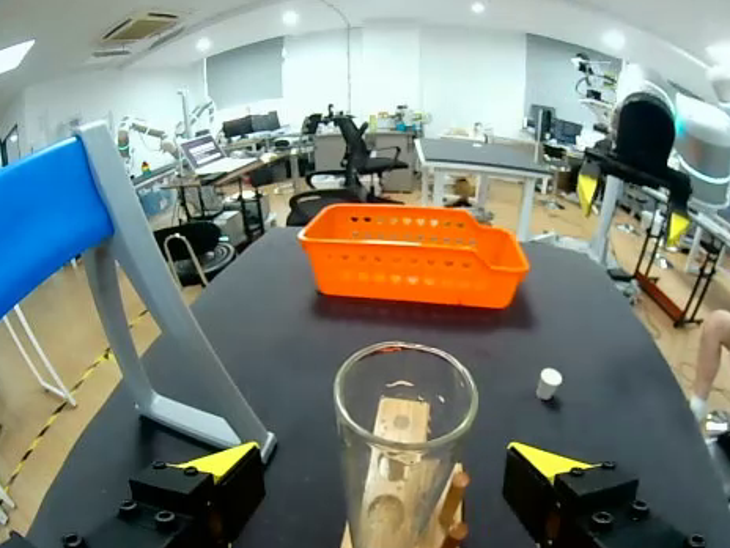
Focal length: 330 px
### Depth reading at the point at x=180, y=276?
The camera is 117 cm from the point at x=180, y=276.

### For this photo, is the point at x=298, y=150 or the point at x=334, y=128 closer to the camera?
The point at x=298, y=150, it seems.

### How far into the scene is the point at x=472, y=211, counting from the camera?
Roughly 220 cm.

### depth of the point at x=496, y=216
Estimated at 318 cm.

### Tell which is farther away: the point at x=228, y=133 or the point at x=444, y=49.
It's the point at x=228, y=133.

